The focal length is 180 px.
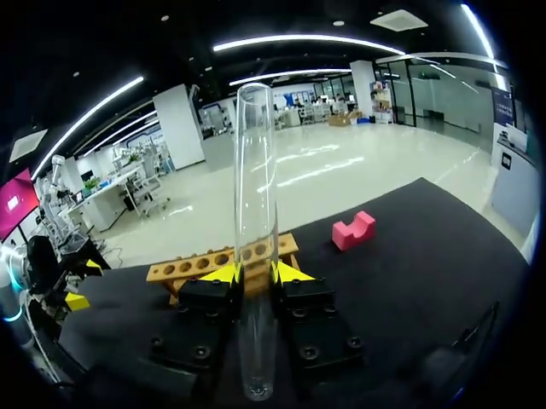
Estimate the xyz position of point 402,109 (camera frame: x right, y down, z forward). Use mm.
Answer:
(4382, -2793, 3840)

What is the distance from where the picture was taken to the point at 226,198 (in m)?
2.527

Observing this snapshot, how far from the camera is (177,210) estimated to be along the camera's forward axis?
253.3 cm

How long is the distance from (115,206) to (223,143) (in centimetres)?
273.3

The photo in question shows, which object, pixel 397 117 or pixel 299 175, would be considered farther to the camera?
pixel 397 117

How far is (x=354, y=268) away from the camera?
25.8 cm

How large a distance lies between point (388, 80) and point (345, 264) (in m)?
6.578

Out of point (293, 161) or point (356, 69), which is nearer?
point (293, 161)

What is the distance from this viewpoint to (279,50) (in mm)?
3592

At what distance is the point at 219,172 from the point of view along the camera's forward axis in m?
3.704

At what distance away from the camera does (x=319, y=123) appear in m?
5.909

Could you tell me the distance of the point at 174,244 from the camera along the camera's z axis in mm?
1790

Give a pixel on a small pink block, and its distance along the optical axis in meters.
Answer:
(354, 231), 0.307 meters

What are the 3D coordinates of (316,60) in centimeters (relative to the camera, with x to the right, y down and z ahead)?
(182.5, -459.8, 451.2)

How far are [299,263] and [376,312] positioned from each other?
0.537ft

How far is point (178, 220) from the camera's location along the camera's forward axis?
2264 mm

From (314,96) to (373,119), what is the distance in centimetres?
228.3

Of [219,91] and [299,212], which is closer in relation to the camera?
[299,212]
